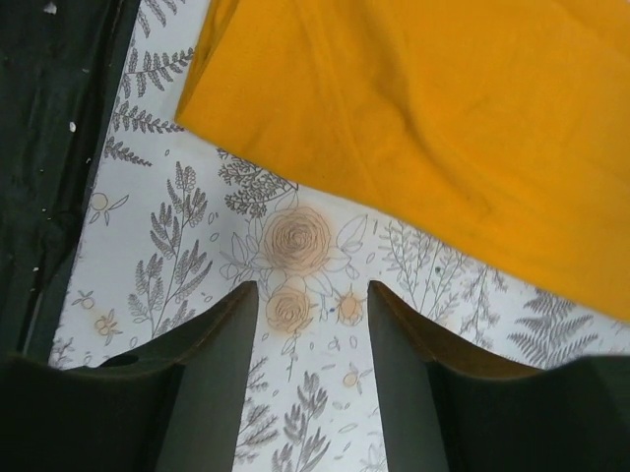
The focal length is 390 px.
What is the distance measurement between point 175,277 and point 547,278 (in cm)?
25.0

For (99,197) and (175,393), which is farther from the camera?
(99,197)

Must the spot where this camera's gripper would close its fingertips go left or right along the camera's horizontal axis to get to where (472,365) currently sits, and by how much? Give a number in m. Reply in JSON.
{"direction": "right", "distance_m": 0.030}

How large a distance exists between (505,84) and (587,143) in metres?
0.080

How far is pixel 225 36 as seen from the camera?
17.8cm

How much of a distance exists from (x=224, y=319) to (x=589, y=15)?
0.300 meters

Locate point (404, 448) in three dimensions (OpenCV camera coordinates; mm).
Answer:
(20, 48, 88)

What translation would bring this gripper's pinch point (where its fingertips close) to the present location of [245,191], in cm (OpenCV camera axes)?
(-3.6, -4.6, 5.9)

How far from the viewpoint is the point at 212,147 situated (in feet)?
0.656

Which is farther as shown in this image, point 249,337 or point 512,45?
point 512,45

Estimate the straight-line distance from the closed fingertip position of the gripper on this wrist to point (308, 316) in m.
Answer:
0.086

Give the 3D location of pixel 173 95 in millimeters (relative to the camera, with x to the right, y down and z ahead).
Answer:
(-70, -72, 191)

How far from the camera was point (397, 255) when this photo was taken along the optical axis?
24.2cm

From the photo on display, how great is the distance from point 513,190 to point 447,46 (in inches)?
3.96

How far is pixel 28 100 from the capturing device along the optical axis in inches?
6.84

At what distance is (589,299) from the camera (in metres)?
0.289

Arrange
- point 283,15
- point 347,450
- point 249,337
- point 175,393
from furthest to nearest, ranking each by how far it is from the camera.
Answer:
point 347,450 → point 283,15 → point 249,337 → point 175,393

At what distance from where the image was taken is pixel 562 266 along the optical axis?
10.88 inches

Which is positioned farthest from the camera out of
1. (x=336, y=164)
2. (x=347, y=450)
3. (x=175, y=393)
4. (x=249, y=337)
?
(x=347, y=450)

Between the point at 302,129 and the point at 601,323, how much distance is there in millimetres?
287

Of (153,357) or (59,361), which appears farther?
(59,361)

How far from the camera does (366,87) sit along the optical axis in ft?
0.687

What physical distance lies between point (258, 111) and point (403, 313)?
0.136 m

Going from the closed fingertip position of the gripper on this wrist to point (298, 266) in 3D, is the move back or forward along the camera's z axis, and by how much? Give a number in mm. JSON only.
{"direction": "forward", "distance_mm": 75}

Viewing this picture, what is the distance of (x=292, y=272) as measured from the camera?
0.224m

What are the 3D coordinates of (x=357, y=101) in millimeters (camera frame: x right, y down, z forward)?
(23, -76, 212)

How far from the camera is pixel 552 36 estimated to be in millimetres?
244
